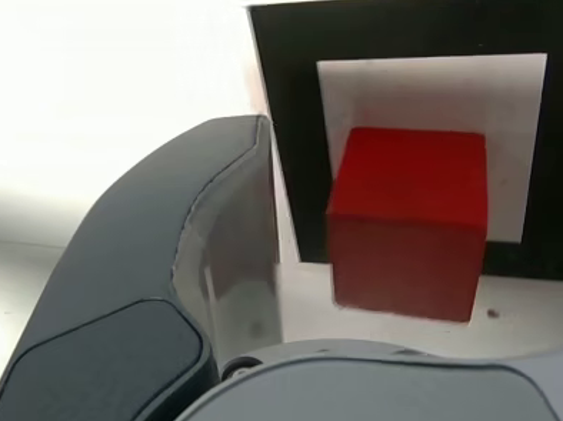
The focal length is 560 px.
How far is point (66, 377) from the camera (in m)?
0.07
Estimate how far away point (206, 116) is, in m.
0.19
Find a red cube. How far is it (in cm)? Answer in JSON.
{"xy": [407, 193], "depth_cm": 14.9}
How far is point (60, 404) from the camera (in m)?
0.06
